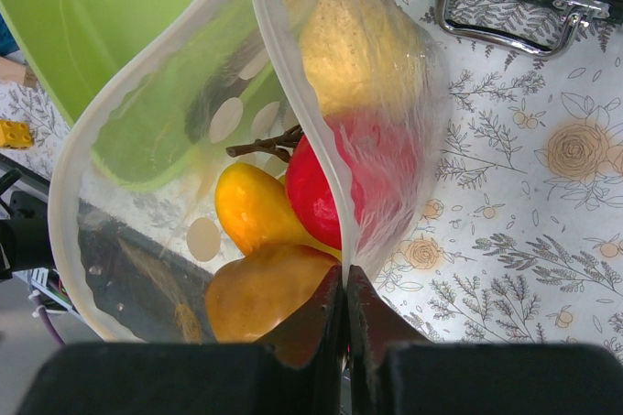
**How much left-right adjustment before the fingers are lined up with the red fruit @ (377, 151)?**
Right 1.5 cm.

**can u tell if the yellow fruit @ (265, 284) is left or right of gripper**
Left.

**Determine the axial distance between the fingertips and the yellow fruit @ (265, 284).**
2.3 cm.

**Still short of the red fruit @ (377, 151) after the jaws advance 3 cm straight ahead? Write 1 for yes and 0 for no.**
1

